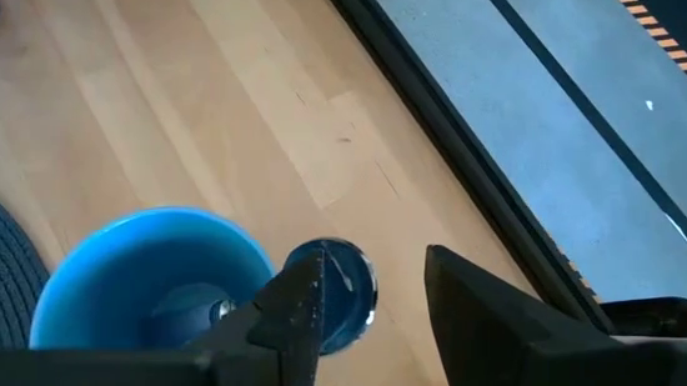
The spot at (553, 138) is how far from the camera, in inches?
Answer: ~56.5 in
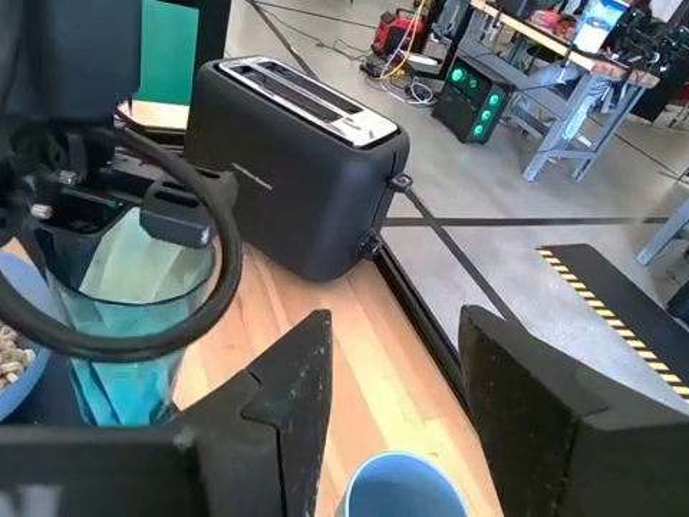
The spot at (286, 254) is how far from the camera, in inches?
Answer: ~20.6 in
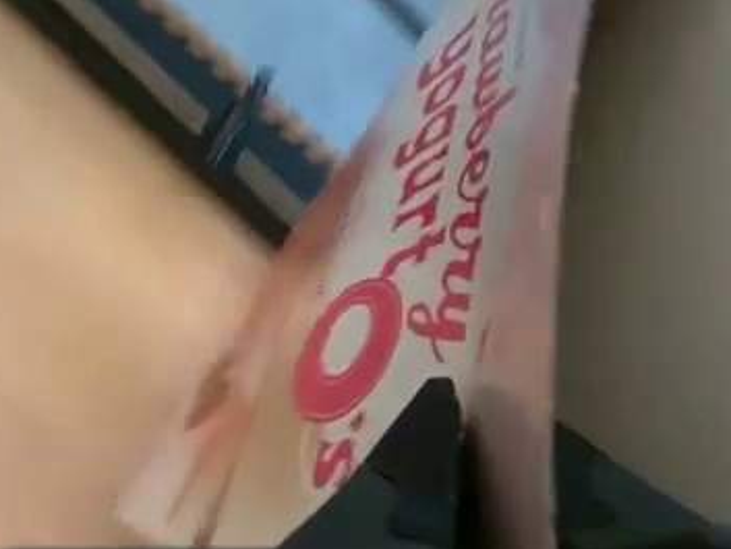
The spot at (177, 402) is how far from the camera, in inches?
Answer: ~13.7 in
